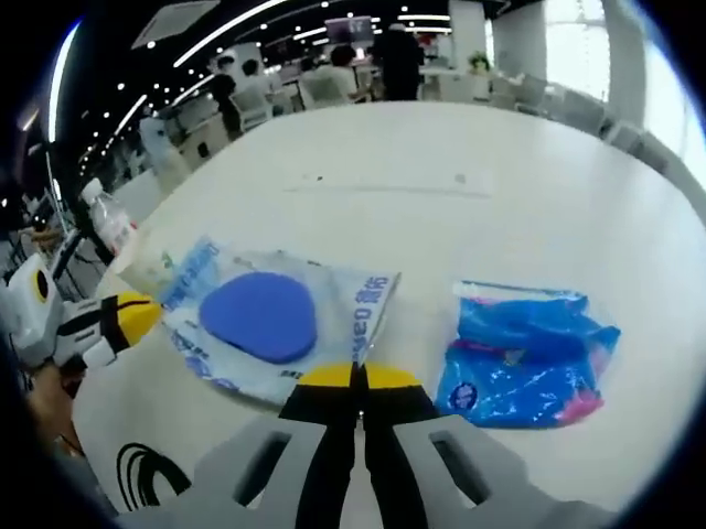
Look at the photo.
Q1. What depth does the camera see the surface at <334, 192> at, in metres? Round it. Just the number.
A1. 0.29

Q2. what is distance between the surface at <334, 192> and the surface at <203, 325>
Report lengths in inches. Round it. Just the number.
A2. 9

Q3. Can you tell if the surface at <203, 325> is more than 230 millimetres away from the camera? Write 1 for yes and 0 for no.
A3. 0

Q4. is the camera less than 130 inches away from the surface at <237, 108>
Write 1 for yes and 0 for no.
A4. 1

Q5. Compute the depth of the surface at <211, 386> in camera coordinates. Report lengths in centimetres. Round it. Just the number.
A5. 14

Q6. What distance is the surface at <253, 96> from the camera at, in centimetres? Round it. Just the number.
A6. 194

